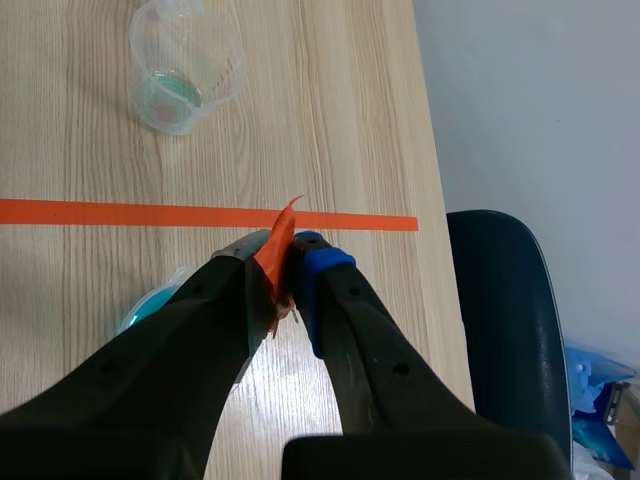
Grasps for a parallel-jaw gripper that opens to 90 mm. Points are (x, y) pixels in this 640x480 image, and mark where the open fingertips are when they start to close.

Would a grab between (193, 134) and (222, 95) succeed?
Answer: No

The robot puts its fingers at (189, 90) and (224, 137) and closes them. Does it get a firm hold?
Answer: Yes

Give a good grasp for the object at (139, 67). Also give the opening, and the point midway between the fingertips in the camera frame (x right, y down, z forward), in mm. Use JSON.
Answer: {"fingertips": [[200, 92], [223, 128]], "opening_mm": 39, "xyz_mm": [-108, -120, 370]}

